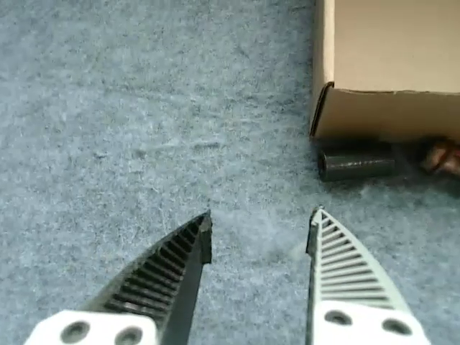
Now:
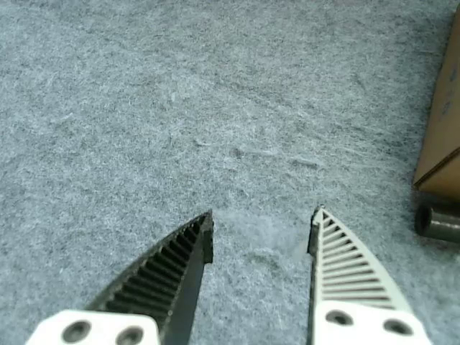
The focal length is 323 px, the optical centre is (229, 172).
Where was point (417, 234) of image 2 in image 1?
[322, 181]
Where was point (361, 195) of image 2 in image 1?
[265, 160]
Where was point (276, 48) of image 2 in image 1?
[157, 40]
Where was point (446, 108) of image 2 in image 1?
[317, 55]
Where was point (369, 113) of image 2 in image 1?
[257, 80]
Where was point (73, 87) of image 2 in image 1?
out of view
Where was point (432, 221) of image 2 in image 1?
[327, 166]
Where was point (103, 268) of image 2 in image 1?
[28, 308]
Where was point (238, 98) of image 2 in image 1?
[129, 99]
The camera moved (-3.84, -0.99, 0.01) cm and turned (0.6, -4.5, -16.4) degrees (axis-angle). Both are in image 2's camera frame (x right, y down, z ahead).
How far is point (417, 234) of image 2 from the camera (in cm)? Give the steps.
In image 1: (322, 181)
Lens distortion: small
Corrected for the turn = (322, 181) rotated by (-0.6, 4.5, 16.4) degrees = (343, 215)
Parallax in x = 343 − 417 = -74 px
Pixels from centre = 343 − 229 = 114 px
Depth = (focal length × move right − pixels from centre × move ahead) ÷ parallax = (323 × (-3.84) − 114 × 0.01) ÷ (-74) = (-1240.32 − 1.14) ÷ (-74) = -1241.46 ÷ (-74) = 16.8 cm
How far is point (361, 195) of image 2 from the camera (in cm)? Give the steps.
In image 1: (265, 160)
Lens distortion: small
Corrected for the turn = (265, 160) rotated by (-0.6, 4.5, 16.4) degrees = (292, 178)
Parallax in x = 292 − 361 = -69 px
Pixels from centre = 292 − 229 = 63 px
Depth = (focal length × move right − pixels from centre × move ahead) ÷ parallax = (323 × (-3.84) − 63 × 0.01) ÷ (-69) = (-1240.32 − 0.63) ÷ (-69) = -1240.95 ÷ (-69) = 18.0 cm
